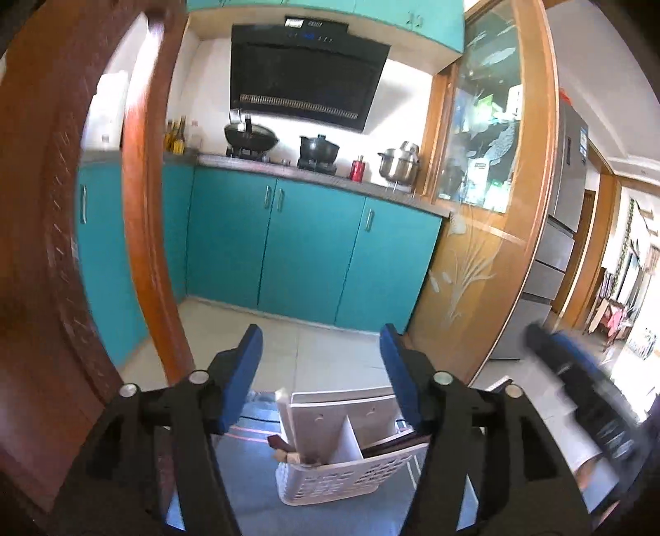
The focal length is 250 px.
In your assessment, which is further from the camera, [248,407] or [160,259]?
[248,407]

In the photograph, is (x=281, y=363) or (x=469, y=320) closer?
(x=469, y=320)

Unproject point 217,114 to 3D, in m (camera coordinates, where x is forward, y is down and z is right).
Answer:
(1.392, -1.026, -0.688)

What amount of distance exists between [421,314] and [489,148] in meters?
0.919

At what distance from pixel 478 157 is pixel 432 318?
2.712ft

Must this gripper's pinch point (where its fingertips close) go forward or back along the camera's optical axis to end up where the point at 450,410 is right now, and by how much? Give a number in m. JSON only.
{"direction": "back", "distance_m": 0.072}

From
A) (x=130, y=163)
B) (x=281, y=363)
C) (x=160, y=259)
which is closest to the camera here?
(x=130, y=163)

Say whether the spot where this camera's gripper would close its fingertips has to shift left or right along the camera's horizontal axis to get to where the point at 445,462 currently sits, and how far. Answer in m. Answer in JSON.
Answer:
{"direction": "right", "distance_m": 0.031}

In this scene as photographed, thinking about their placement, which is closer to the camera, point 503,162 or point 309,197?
point 503,162

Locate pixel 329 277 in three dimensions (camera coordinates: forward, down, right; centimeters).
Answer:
(127.0, 5.6, 5.3)

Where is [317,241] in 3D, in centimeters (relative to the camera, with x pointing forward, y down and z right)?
(120.7, -11.5, -0.9)

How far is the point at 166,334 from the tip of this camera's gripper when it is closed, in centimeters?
19.9

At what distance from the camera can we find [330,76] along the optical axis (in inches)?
46.11

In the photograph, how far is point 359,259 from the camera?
1.238 metres

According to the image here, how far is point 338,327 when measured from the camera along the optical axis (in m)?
1.376

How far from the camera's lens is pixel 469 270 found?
3.072 feet

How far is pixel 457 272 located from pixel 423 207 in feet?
1.185

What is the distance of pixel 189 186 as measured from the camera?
1.068m

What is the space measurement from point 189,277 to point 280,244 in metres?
0.545

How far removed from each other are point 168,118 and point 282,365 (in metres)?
1.668

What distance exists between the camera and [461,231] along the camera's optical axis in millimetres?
1047

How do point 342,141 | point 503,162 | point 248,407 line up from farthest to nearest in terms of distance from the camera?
1. point 342,141
2. point 503,162
3. point 248,407

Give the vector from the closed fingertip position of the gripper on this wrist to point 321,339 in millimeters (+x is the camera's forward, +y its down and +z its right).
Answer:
(1150, 348, 12)

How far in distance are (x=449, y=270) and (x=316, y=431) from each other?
3.537 feet

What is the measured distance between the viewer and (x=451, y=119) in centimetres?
121.9

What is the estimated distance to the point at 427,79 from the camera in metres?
1.350

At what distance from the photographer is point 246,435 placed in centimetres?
29.2
